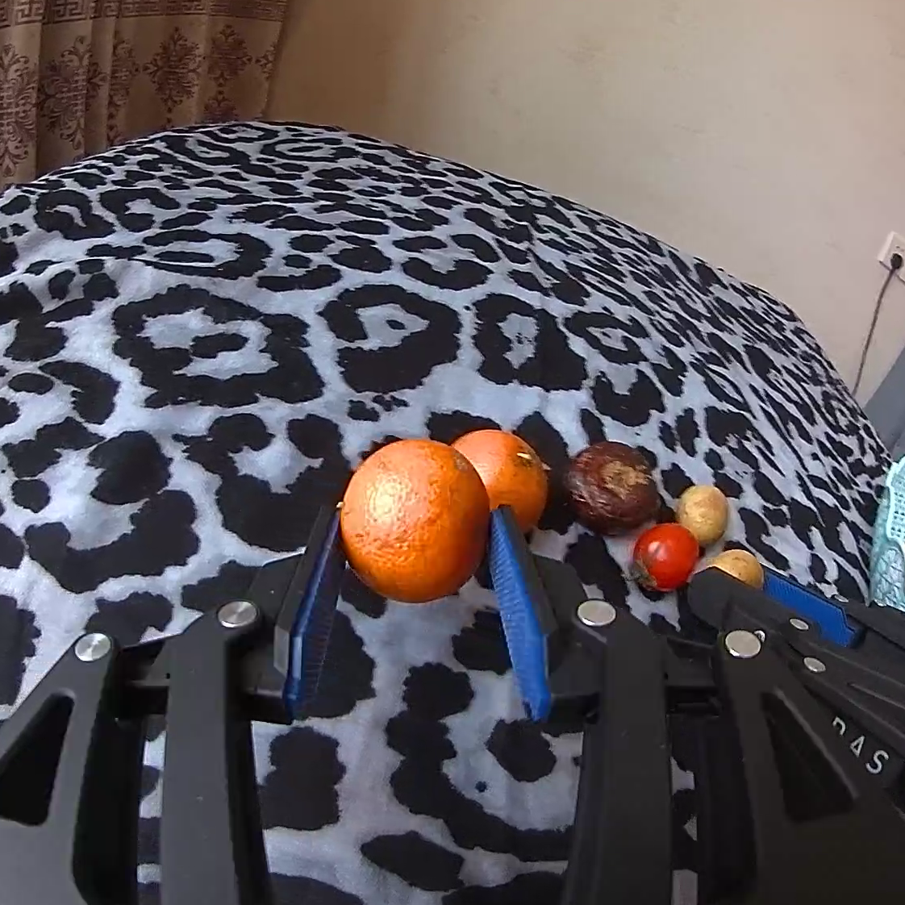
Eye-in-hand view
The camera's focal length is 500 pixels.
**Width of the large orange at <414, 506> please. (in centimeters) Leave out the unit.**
3.4

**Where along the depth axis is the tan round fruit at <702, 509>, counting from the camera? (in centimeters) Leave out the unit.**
18.4

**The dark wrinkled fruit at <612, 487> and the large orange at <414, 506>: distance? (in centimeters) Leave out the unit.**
10.8

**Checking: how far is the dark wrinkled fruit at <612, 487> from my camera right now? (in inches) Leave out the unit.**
7.1

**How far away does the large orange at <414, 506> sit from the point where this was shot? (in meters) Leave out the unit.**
0.106

